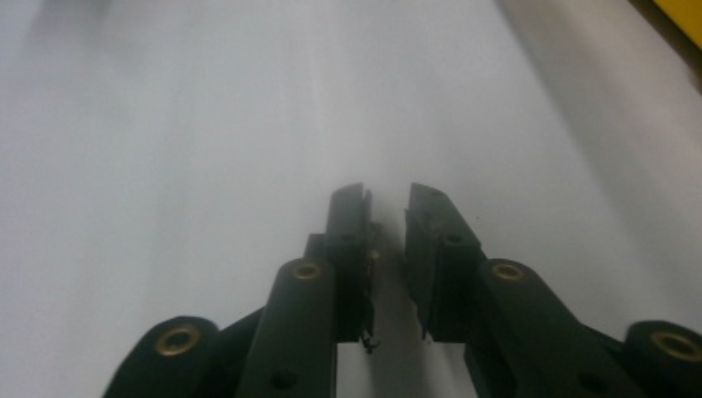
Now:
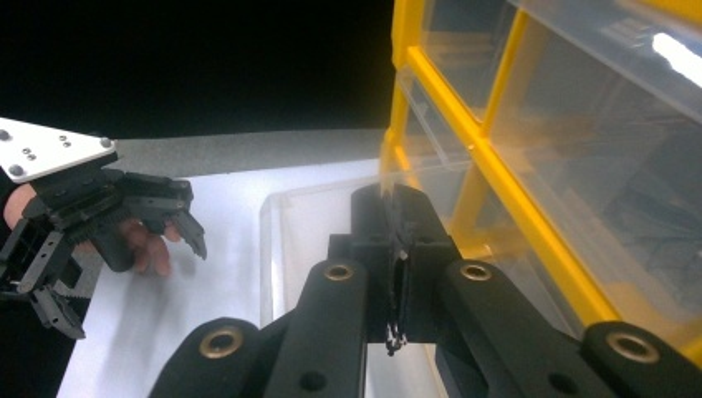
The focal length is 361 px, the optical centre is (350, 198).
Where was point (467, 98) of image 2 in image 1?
out of view
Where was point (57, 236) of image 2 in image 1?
out of view
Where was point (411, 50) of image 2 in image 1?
out of view
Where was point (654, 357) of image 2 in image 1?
on the gripper
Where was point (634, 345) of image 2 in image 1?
on the gripper
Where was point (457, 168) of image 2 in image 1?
out of view
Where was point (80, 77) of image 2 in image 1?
out of view
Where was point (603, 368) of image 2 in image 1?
on the gripper
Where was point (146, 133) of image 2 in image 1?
out of view
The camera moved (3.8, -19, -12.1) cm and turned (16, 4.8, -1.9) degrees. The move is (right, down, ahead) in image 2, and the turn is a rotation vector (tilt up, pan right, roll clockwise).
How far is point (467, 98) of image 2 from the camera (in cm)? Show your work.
In image 1: out of view, so can't triangulate
Depth by eye: about 20.4 cm
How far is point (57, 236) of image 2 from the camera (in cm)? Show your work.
In image 1: out of view, so can't triangulate
Depth by eye: about 26.3 cm
